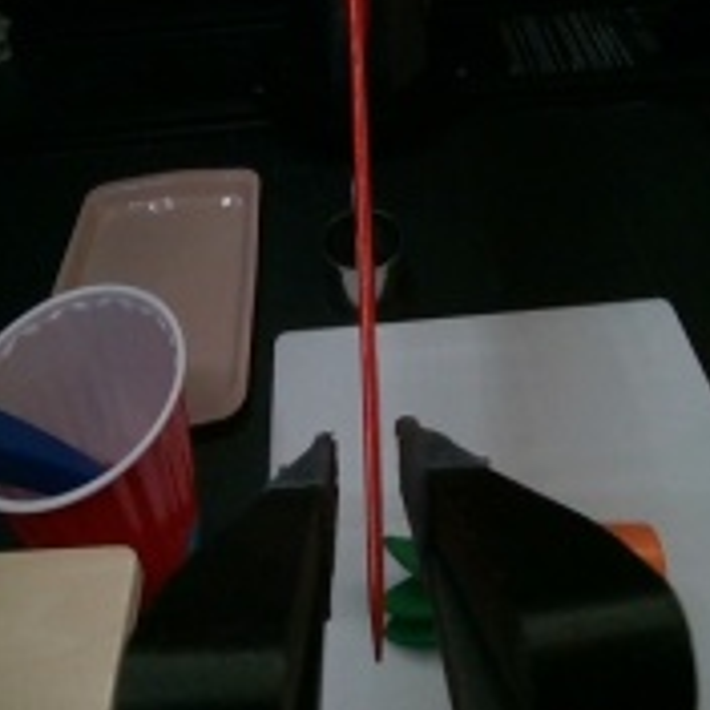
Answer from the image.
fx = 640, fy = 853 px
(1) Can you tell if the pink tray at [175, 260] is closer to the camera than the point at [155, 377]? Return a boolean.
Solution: False
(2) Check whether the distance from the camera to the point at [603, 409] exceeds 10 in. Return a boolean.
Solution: True
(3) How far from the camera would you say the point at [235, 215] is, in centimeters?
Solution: 51.6 cm.
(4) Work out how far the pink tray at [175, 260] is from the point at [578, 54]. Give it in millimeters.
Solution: 448 mm.
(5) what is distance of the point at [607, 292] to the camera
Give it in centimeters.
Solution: 44.5 cm.
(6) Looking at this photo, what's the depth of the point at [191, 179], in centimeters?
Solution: 53.3 cm.
